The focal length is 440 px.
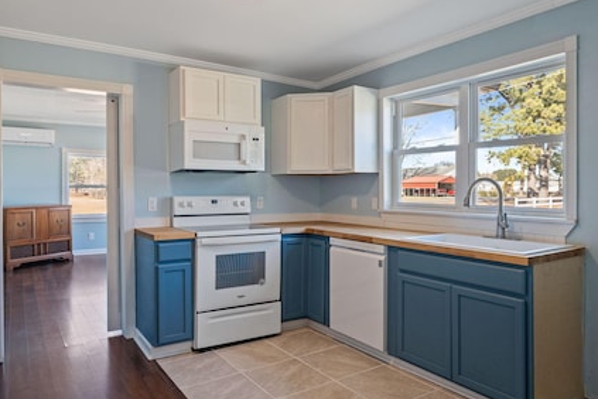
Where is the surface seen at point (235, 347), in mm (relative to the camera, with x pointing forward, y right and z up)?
(3338, -484, -1114)

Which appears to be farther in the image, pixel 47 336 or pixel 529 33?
pixel 47 336

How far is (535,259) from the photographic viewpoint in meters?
2.23

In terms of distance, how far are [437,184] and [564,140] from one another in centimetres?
100

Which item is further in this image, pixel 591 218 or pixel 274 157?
pixel 274 157

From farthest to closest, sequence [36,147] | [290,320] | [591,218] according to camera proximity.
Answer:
[36,147], [290,320], [591,218]

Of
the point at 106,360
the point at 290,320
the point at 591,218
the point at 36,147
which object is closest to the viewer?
the point at 591,218

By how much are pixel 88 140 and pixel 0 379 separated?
5.66 meters

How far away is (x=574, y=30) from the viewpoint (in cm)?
258

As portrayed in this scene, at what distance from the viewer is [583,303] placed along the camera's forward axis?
254cm

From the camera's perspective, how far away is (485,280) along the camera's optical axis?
240cm

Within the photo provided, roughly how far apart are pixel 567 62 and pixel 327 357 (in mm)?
2408

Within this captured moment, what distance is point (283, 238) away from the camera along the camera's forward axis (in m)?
3.66

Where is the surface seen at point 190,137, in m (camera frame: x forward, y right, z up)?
(3.44, -0.86, 0.48)

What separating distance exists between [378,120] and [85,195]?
19.8 ft

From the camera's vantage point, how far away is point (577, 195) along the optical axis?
2573 mm

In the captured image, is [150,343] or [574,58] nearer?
[574,58]

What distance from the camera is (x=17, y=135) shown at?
6.84m

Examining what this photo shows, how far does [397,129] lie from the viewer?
12.7ft

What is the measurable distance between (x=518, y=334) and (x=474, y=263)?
40cm

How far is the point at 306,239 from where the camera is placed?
12.3 ft

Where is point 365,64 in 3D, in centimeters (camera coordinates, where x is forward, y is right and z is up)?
(398, 59, 121)

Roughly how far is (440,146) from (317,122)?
1130 millimetres
